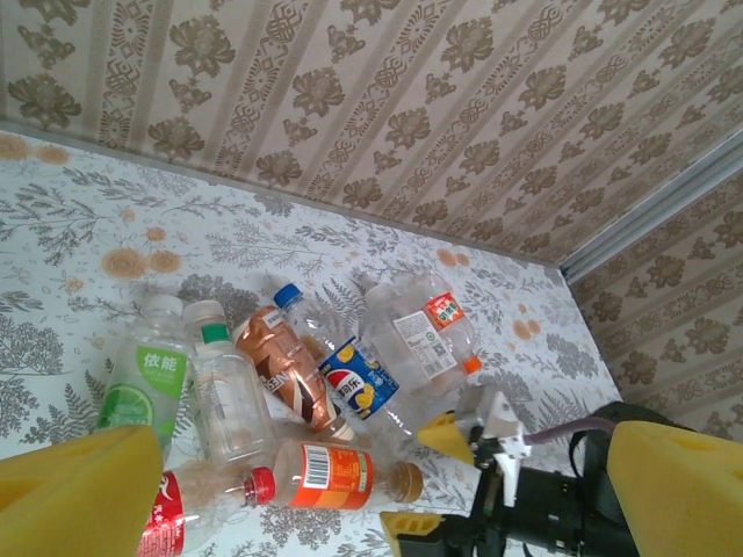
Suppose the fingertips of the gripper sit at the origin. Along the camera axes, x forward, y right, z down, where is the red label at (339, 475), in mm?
(313, -34, 143)

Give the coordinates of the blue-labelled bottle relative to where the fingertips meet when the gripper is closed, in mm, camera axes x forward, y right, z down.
(390, 3, 96)

